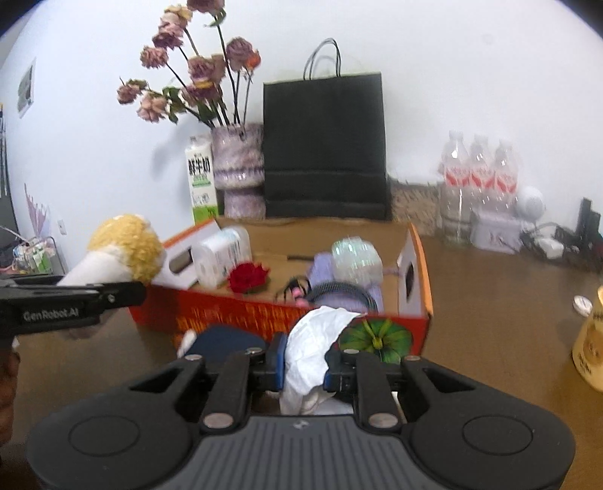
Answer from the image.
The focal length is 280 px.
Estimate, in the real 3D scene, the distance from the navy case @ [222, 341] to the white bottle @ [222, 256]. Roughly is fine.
18 cm.
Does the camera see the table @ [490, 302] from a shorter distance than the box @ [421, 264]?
Nope.
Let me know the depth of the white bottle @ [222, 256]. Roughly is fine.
37 cm.
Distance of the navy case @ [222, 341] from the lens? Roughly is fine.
22 cm.
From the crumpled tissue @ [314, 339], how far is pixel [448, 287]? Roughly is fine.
31 cm.
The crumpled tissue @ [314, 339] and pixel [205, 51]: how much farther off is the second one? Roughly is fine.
44 cm.
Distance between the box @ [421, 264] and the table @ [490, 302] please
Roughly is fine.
15 cm.
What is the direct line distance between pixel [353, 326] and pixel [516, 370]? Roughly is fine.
18 cm.
